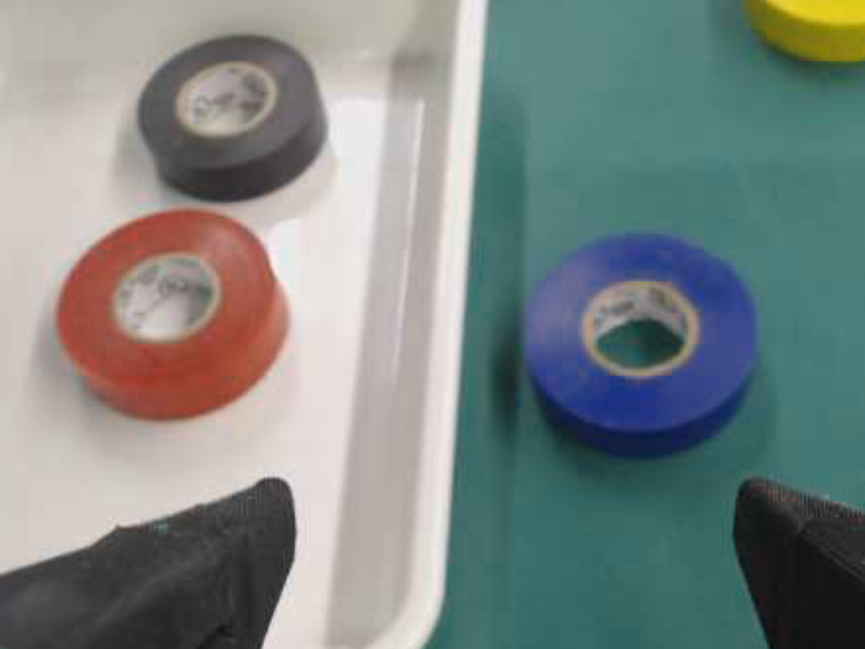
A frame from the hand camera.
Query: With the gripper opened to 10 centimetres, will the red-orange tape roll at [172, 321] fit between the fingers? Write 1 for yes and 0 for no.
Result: 1
